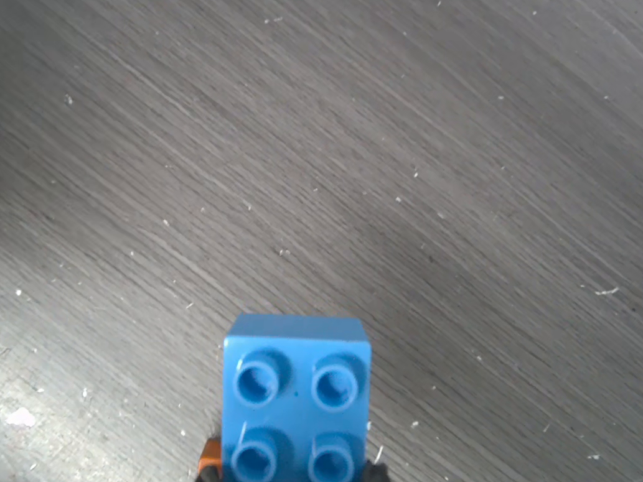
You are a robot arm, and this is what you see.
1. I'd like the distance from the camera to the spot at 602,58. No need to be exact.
~22 centimeters
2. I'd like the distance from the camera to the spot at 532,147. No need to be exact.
~21 centimeters
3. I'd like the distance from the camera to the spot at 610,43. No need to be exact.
~22 centimeters
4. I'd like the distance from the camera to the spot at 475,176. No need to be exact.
~20 centimeters
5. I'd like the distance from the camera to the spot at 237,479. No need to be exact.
~8 centimeters
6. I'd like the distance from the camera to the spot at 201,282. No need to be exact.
~18 centimeters
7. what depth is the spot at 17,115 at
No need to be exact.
~18 centimeters
